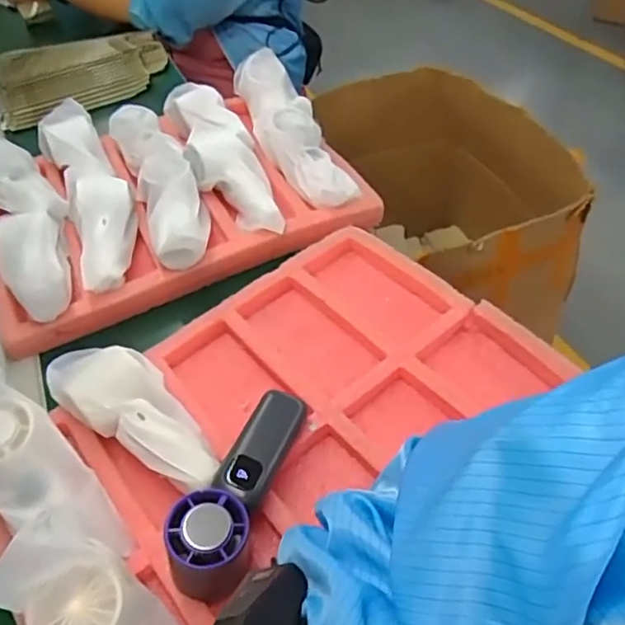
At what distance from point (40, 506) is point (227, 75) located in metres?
1.018

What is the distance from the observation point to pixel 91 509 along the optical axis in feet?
1.394

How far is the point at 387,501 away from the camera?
0.329m

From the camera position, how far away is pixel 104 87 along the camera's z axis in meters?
0.898

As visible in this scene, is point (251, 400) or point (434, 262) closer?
point (251, 400)

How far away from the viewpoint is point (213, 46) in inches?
47.19

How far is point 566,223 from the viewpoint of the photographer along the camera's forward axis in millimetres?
936

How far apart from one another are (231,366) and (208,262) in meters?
0.129

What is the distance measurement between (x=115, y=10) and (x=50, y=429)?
0.909 m

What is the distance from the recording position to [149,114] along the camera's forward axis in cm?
73.5

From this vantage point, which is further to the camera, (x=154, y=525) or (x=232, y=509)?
(x=154, y=525)

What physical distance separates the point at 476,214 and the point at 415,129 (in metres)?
0.274

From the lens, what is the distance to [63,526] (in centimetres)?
37.3

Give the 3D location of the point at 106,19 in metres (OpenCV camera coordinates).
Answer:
(-0.379, -0.540, 1.080)

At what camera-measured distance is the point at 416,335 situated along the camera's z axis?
528mm

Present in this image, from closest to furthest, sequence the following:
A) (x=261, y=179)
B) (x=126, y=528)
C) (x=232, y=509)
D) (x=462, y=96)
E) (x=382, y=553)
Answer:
(x=382, y=553) < (x=232, y=509) < (x=126, y=528) < (x=261, y=179) < (x=462, y=96)

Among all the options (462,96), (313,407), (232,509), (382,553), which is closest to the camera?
(382,553)

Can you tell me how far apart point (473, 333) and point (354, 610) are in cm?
32.4

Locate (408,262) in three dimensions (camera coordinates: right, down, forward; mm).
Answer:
(95, -50, 583)

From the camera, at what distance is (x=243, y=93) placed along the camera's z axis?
2.628 feet

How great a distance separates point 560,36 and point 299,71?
173.1 cm

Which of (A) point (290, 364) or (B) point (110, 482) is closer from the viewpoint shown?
(B) point (110, 482)

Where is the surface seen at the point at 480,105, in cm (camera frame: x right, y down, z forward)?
(35.0, -43.3, 122.5)
